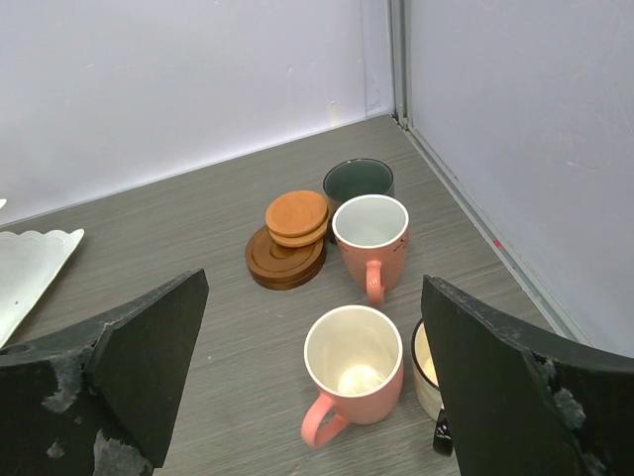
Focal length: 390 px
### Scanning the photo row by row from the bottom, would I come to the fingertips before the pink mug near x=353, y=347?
no

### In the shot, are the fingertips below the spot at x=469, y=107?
yes

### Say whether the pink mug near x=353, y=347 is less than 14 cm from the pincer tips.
no

